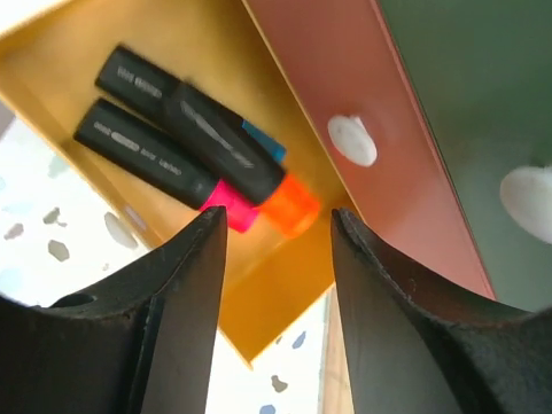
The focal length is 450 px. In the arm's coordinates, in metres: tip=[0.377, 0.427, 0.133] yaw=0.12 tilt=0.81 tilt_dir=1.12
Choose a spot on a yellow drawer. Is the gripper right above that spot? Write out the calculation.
Yellow drawer: at (169, 30)
Going straight down, the gripper lands at: (185, 162)
Gap right in the image ≈ -0.001 m
Gap up in the image ≈ 0.067 m
Image right, in the arm's axes = (cos(yaw), sin(yaw)) = (cos(0.12), sin(0.12)) = (0.993, 0.120)
Image up, in the arm's axes = (-sin(yaw), cos(yaw)) = (-0.120, 0.993)
Move = gap right · image right + gap up · image up = -0.001 · (0.993, 0.120) + 0.067 · (-0.120, 0.993) = (-0.009, 0.066) m
New position = tip + move = (0.377, 0.427) + (-0.009, 0.066) = (0.368, 0.493) m
Distance to move = √((-0.009)² + 0.066²) = 0.067 m
Lined up (within 0.02 m)? 0.067 ≥ 0.02, so no
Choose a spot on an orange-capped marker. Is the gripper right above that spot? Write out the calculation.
Orange-capped marker: at (238, 150)
Going straight down, the gripper lands at: (185, 162)
Gap right in the image ≈ 0.023 m
Gap up in the image ≈ 0.006 m
Image right, in the arm's axes = (cos(yaw), sin(yaw)) = (cos(0.12), sin(0.12)) = (0.993, 0.120)
Image up, in the arm's axes = (-sin(yaw), cos(yaw)) = (-0.120, 0.993)
Move = gap right · image right + gap up · image up = 0.023 · (0.993, 0.120) + 0.006 · (-0.120, 0.993) = (0.022, 0.009) m
New position = tip + move = (0.377, 0.427) + (0.022, 0.009) = (0.399, 0.436) m
Distance to move = √(0.022² + 0.009²) = 0.024 m
Lined up (within 0.02 m)? 0.024 ≥ 0.02, so no
